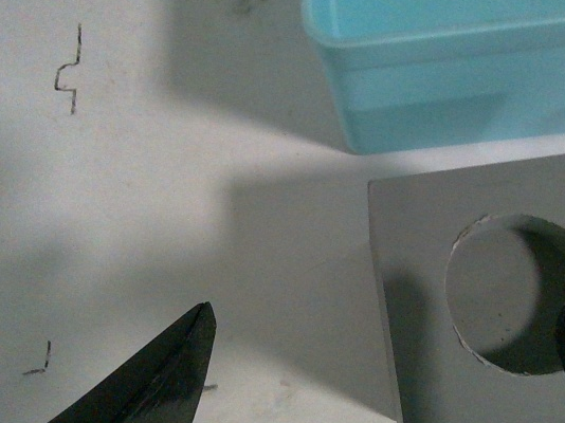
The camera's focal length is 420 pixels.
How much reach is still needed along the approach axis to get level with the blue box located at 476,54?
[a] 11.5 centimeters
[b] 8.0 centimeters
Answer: b
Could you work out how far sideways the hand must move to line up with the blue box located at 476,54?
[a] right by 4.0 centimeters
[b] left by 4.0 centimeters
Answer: a
